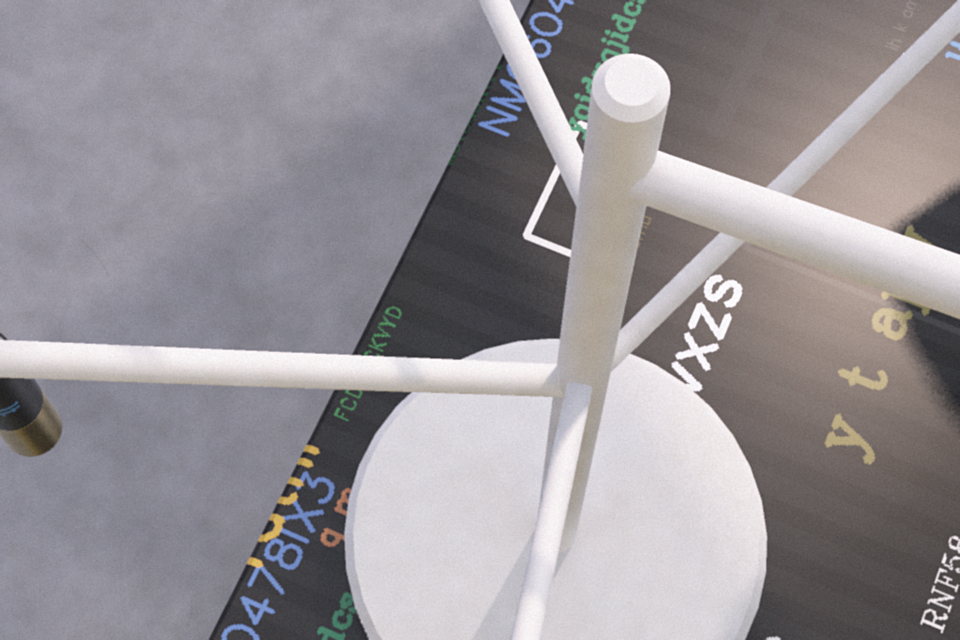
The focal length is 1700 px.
(1) Farther one, the battery seen at (27, 417) or point (190, 137)?
Solution: point (190, 137)
(2) Point (267, 492) — depth (cm)? Number only.
Solution: 138.1
(3) Identify the one closer to the camera: point (900, 475) or point (131, 580).
Solution: point (900, 475)
